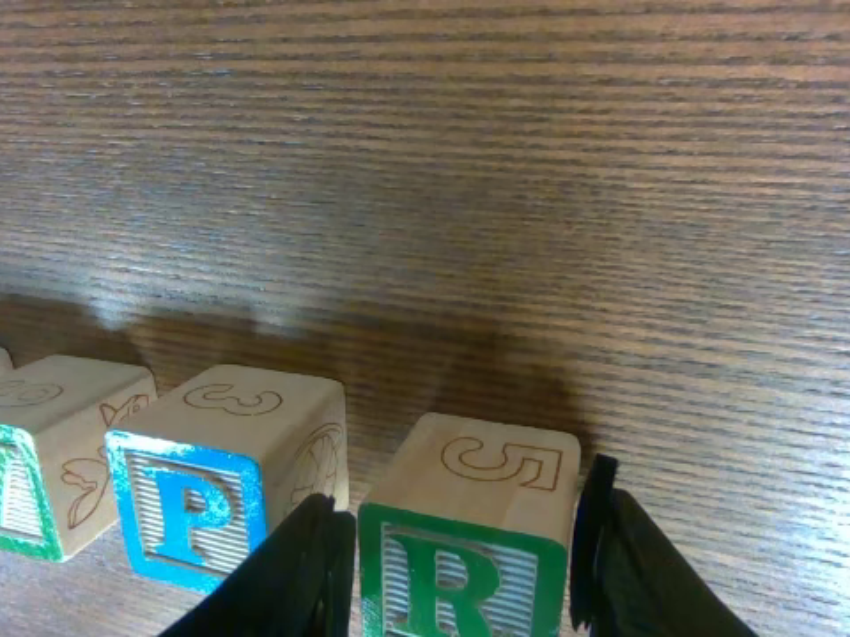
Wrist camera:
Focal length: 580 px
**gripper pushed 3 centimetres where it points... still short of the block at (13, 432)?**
Nope

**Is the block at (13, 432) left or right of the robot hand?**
Left

